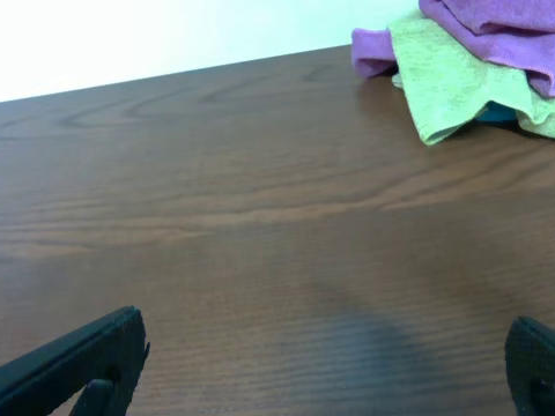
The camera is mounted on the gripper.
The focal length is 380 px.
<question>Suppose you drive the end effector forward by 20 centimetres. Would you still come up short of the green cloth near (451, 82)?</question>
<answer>Yes</answer>
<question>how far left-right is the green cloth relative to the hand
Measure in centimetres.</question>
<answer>12 centimetres to the right</answer>
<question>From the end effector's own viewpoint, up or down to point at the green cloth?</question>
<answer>Up</answer>
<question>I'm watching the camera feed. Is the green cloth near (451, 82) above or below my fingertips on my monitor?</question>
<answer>Above</answer>
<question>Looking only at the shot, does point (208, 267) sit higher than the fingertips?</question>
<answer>Yes</answer>
